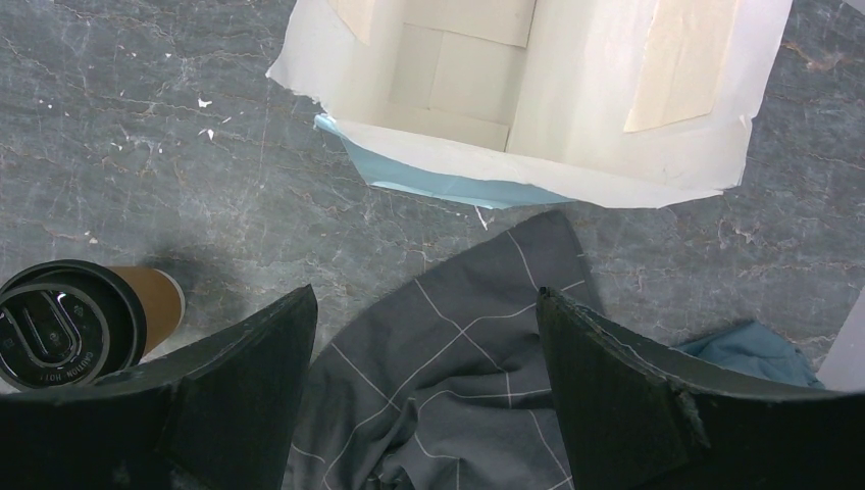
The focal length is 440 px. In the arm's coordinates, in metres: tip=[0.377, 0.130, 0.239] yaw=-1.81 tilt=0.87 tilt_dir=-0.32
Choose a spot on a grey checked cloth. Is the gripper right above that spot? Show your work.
Grey checked cloth: pixel (427, 413)
Going straight down, the gripper lands at: (404, 261)
Offset right in the picture ≈ 0.016 m
Offset up in the picture ≈ -0.112 m
Picture right, in the arm's axes = (cos(yaw), sin(yaw)) = (cos(-1.81), sin(-1.81)) = (-0.237, -0.972)
Picture up, in the arm's axes = (-sin(yaw), cos(yaw)) = (0.972, -0.237)
Move = offset right × picture right + offset up × picture up = 0.016 × (-0.237, -0.972) + (-0.112) × (0.972, -0.237) = (-0.113, 0.011) m
Goal = tip + move = (0.377, 0.130) + (-0.113, 0.011) = (0.264, 0.141) m
Distance to move = √((-0.113)² + 0.011²) = 0.114 m
Lined up (within 0.02 m)? 0.114 ≥ 0.02, so no
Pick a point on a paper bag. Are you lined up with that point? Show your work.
Paper bag: pixel (506, 102)
Going straight down, the gripper lands at: (404, 261)
Offset right in the picture ≈ 0.088 m
Offset up in the picture ≈ 0.135 m
Picture right, in the arm's axes = (cos(yaw), sin(yaw)) = (cos(-1.81), sin(-1.81)) = (-0.237, -0.972)
Picture up, in the arm's axes = (-sin(yaw), cos(yaw)) = (0.972, -0.237)
Move = offset right × picture right + offset up × picture up = 0.088 × (-0.237, -0.972) + 0.135 × (0.972, -0.237) = (0.110, -0.118) m
Goal = tip + move = (0.377, 0.130) + (0.110, -0.118) = (0.487, 0.012) m
Distance to move = √(0.110² + (-0.118)²) = 0.161 m
Lined up (within 0.02 m)? 0.161 ≥ 0.02, so no
